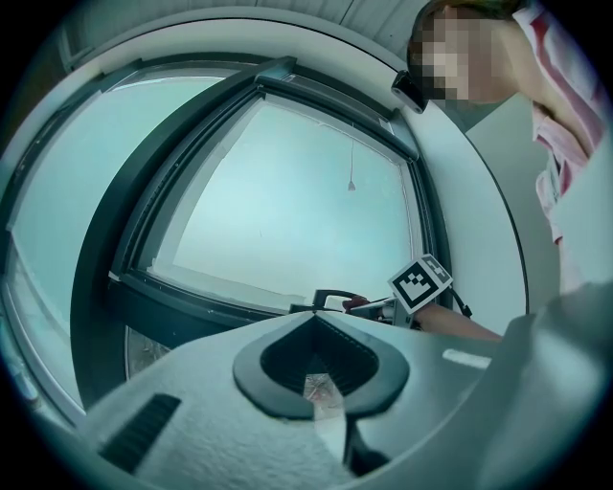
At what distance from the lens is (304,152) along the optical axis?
0.460 metres

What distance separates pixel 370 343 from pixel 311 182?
44.6cm

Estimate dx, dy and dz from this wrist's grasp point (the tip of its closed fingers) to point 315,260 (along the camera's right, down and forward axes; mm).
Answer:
(7, -9, 262)

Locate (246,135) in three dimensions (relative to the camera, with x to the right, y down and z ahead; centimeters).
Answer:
(-22.0, -37.7, 41.0)

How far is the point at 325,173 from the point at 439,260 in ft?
1.681

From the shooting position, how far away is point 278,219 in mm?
369

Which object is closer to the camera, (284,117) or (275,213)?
(275,213)

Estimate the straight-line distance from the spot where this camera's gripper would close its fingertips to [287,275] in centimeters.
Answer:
23.8

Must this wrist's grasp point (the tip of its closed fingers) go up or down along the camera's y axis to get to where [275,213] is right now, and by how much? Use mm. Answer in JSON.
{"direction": "up", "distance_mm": 132}

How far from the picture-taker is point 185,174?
0.889 feet

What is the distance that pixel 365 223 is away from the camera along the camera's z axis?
0.460 meters

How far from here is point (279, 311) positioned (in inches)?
12.12

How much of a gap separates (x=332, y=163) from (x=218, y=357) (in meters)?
0.573

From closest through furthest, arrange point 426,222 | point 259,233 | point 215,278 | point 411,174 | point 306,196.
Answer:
point 215,278
point 259,233
point 306,196
point 426,222
point 411,174

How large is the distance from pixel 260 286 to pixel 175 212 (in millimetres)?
288

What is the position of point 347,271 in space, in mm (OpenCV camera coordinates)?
(104, 77, 394)

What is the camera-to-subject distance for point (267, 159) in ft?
1.340

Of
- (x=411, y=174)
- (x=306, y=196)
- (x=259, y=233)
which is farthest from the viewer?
(x=411, y=174)

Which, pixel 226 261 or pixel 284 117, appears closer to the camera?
pixel 226 261

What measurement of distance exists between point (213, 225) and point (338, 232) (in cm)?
33.6

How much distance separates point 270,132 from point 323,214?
1.218ft

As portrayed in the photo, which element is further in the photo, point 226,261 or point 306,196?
point 306,196

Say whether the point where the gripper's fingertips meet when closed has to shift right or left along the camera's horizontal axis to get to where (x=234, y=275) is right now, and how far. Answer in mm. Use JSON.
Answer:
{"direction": "left", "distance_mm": 179}

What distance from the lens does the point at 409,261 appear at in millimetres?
490

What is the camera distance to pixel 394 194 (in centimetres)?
55.9

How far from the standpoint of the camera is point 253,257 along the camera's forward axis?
0.325m

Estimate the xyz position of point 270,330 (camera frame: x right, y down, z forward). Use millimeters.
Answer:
(-24, 52, 77)
